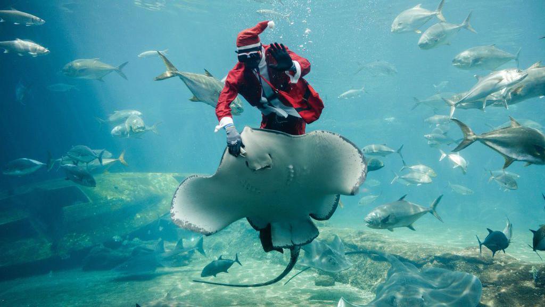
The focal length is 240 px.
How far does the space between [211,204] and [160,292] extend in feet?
21.1

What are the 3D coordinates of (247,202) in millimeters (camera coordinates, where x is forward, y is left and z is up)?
(2373, 254, -494)

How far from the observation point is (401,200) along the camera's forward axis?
17.8 feet

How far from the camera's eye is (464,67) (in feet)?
21.6

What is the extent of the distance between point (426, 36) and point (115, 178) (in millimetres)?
15757

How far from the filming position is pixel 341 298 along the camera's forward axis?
3436 millimetres

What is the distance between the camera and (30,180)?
58.1 feet

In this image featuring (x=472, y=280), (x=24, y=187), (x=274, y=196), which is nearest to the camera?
(x=274, y=196)

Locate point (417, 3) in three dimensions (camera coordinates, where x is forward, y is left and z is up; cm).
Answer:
(1598, -979, 1012)

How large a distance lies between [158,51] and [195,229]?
12.7 ft

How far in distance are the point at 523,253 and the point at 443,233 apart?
6502 mm

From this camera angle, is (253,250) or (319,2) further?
(319,2)

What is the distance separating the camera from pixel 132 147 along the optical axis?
41.9m

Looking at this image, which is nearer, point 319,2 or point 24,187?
point 24,187

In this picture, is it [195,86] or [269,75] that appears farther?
[195,86]

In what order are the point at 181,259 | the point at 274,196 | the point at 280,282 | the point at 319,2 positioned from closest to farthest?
1. the point at 274,196
2. the point at 280,282
3. the point at 181,259
4. the point at 319,2

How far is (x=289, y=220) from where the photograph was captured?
2.74 meters

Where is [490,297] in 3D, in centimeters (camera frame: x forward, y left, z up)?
(414, -382, -251)

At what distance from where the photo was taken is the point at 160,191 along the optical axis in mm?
14664

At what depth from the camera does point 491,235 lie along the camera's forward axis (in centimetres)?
457

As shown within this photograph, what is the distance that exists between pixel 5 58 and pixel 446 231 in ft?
116

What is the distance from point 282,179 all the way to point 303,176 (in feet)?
0.69

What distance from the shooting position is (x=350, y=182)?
2.14 metres
